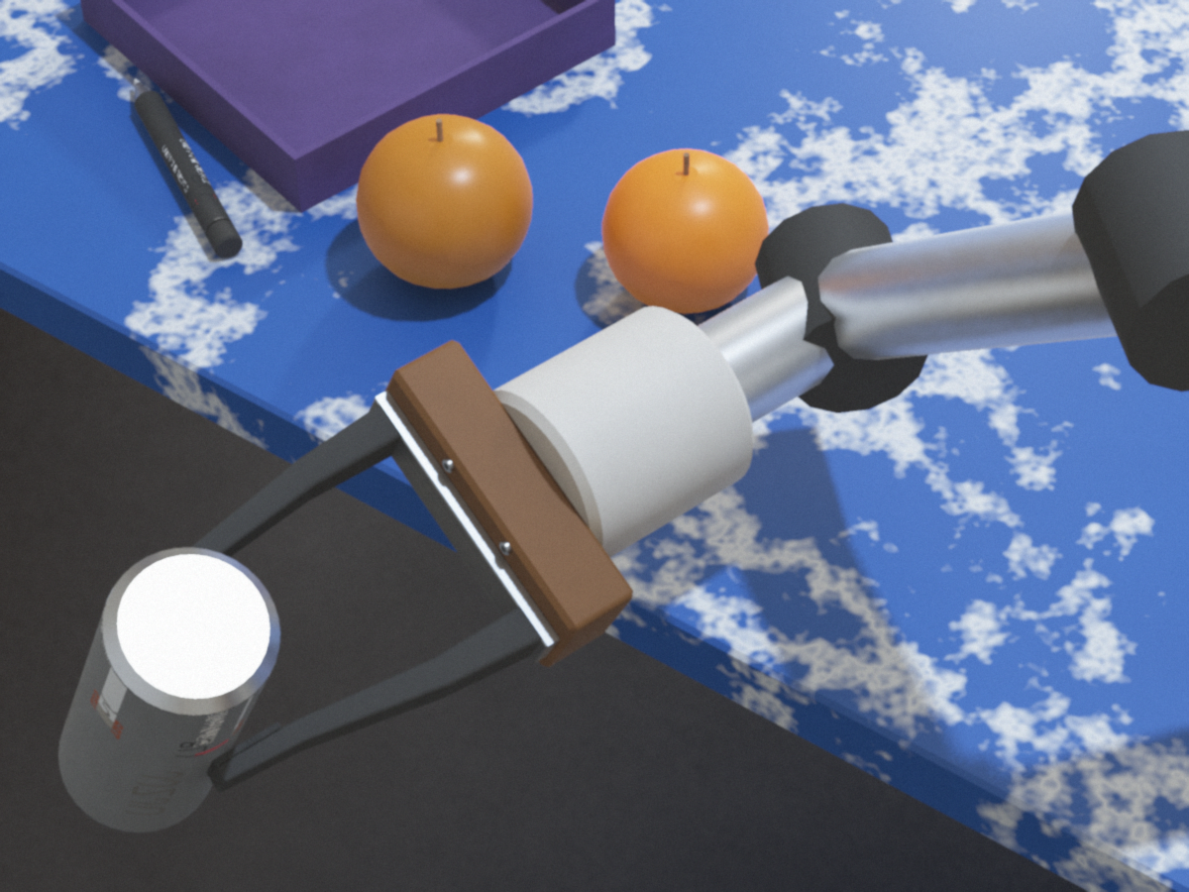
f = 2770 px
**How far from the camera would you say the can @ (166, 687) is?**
81.0 centimeters

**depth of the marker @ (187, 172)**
118.4 centimeters

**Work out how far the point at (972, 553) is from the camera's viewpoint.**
104.9 centimeters

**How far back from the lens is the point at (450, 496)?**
92.5 centimeters

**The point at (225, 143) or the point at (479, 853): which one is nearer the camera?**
the point at (225, 143)

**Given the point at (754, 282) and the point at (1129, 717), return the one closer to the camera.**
the point at (1129, 717)

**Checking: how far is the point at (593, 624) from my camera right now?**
91.6 centimeters

